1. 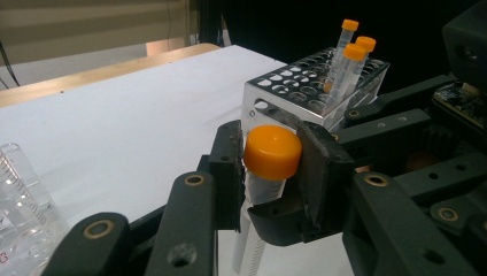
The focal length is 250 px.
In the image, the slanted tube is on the right.
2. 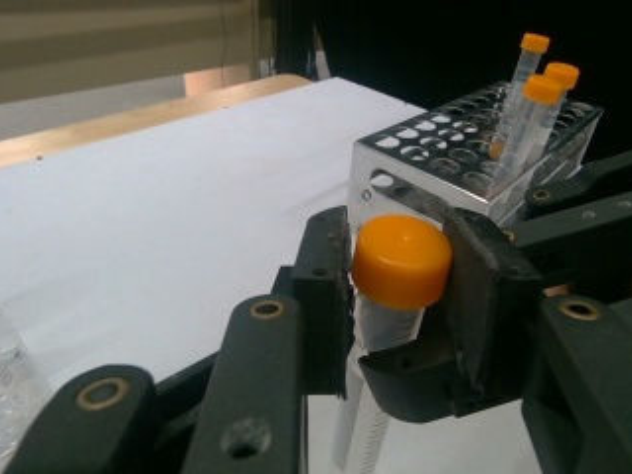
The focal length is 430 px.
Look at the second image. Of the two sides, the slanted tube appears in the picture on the right.
